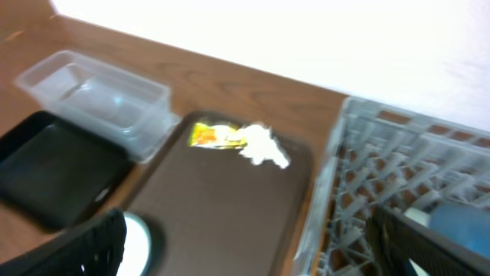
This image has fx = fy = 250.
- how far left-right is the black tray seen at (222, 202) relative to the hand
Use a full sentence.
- Measured sideways from the fingers, the position of the black tray seen at (222, 202) is 4.0 centimetres to the left.
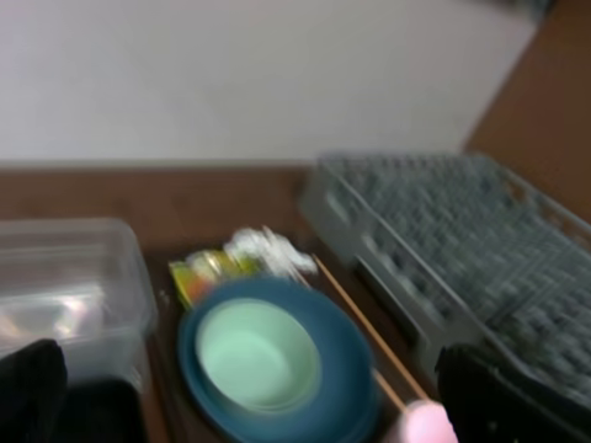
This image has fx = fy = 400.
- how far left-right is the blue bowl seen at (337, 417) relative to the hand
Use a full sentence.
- Measured sideways from the fingers, the position of the blue bowl seen at (337, 417) is 8.3 centimetres to the right.
